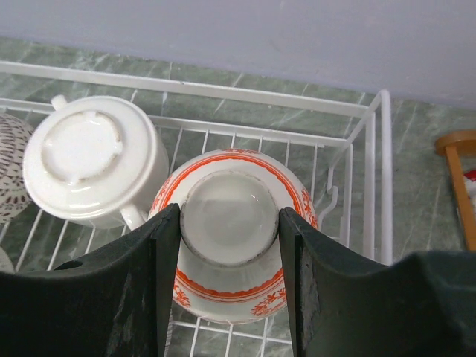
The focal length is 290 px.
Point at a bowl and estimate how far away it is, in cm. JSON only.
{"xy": [230, 193], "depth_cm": 14.8}
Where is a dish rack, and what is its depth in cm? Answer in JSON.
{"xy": [331, 154], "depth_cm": 32.6}
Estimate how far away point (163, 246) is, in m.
0.11
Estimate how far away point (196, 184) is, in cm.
14.7
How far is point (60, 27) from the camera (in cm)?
35.9
